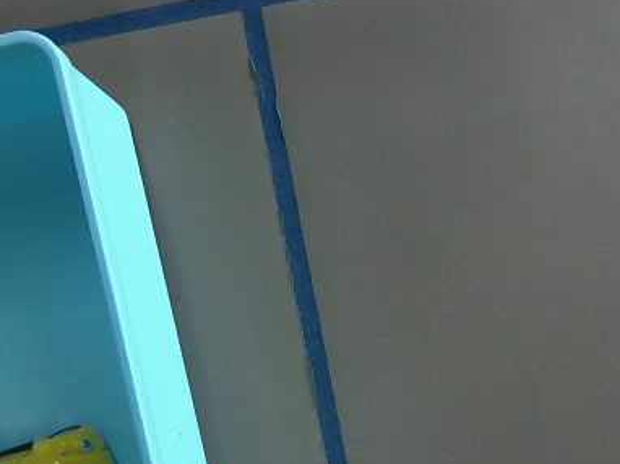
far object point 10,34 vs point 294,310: Point 294,310.
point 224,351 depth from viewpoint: 38.3 centimeters.
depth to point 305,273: 37.9 centimeters.
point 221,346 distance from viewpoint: 38.3 centimeters.
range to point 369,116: 37.4 centimeters.
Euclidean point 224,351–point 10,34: 18.2 centimeters.
